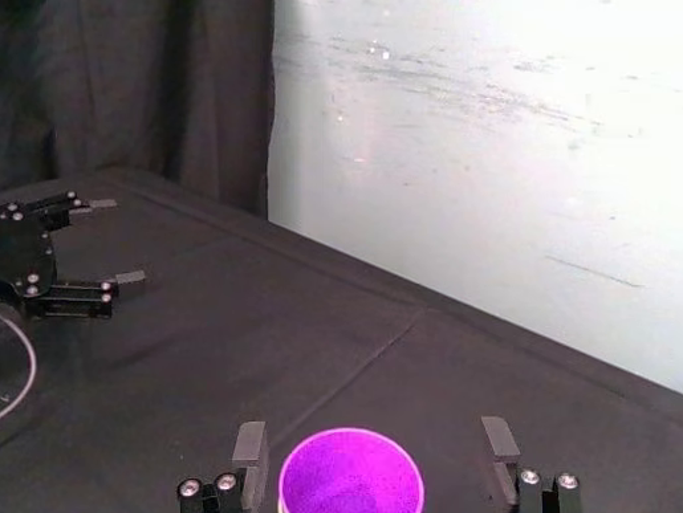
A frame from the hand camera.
From the camera, how far is pixel (675, 28)? 0.557 metres.
How far away does pixel (631, 153) sit from the point where this was shot? 0.621 metres.
What's the distance to pixel (348, 80) from the camera position? 0.856 metres.
What distance is pixel (150, 293) from the camera at? 0.519 metres.
Who's farther from the camera here, pixel (418, 175) or pixel (555, 157)? Pixel (418, 175).
the depth at pixel (390, 367)? 0.438 metres.
How far is pixel (555, 157) away from pixel (150, 293)? 0.521 metres.
